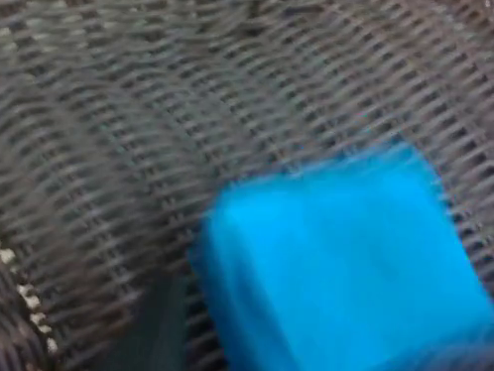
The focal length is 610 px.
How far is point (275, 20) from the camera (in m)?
0.228
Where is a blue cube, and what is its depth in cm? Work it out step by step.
Location: (345, 267)
Opposite edges: (208, 305), (460, 242)
Span in the image = sqrt((460 - 208)^2 + (305 - 242)^2) = 260 px
Real span: about 5.8 cm
Distance = focal length * real span / span in the image = 610 * 5.8 / 260 = 13.6 cm
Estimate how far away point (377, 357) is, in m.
0.120
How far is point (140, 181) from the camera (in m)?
0.189
